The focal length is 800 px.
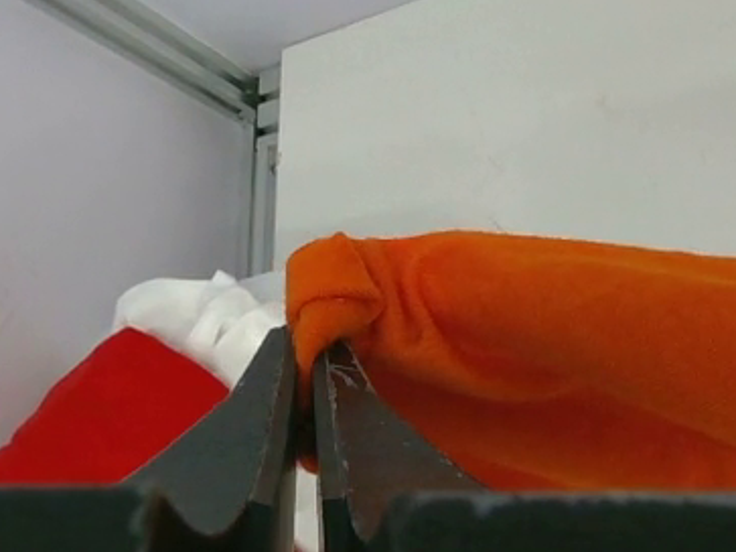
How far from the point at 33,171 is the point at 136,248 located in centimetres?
9.6

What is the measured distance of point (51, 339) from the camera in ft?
1.603

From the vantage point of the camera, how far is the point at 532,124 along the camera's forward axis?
486mm

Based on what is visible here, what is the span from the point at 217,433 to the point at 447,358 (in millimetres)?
68

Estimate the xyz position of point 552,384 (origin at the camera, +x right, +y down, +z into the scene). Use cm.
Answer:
(3.4, 2.0, 15.3)

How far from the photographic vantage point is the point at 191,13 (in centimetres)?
56.8

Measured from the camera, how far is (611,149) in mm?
456

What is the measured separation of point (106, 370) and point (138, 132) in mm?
239

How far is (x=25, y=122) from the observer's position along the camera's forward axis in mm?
487

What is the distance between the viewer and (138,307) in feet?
1.441

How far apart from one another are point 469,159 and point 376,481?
1.446 feet

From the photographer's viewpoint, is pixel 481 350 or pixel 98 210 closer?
pixel 481 350

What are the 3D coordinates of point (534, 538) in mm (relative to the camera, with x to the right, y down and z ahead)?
(7, 11, 33)

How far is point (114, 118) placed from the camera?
552 millimetres

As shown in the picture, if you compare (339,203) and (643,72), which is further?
(339,203)

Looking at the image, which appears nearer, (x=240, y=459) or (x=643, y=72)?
(x=240, y=459)

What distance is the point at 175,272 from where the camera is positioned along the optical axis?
58.9 cm
